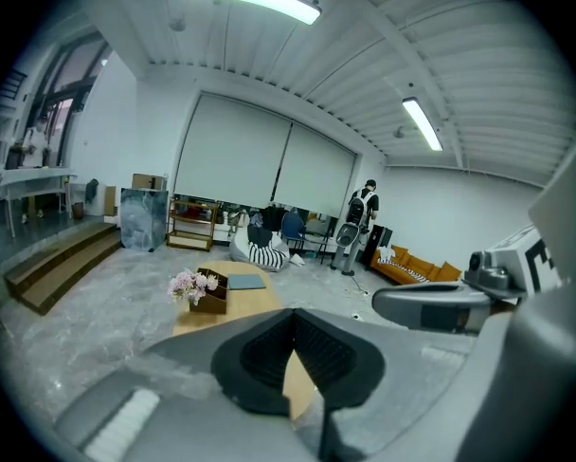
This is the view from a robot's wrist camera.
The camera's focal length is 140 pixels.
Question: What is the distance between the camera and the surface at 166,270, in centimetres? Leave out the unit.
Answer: 122.6

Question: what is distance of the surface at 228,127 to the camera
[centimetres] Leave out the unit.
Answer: 192.8

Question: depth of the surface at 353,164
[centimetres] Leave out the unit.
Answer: 291.4

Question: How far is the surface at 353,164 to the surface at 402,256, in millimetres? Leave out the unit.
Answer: 2231

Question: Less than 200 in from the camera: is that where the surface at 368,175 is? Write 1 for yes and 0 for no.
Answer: 1

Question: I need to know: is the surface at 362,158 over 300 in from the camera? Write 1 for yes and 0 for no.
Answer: 0

